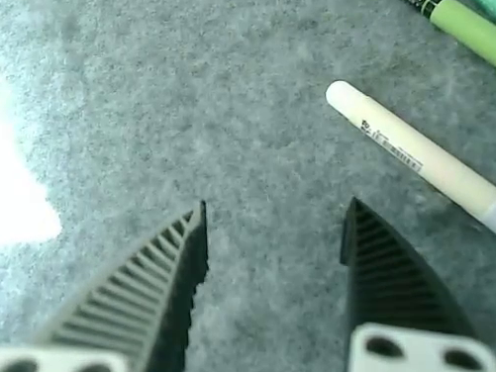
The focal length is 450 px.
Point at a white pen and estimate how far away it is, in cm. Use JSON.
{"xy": [487, 204], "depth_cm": 13.9}
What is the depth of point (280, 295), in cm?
15.5
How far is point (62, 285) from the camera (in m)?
0.19
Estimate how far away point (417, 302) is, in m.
0.09
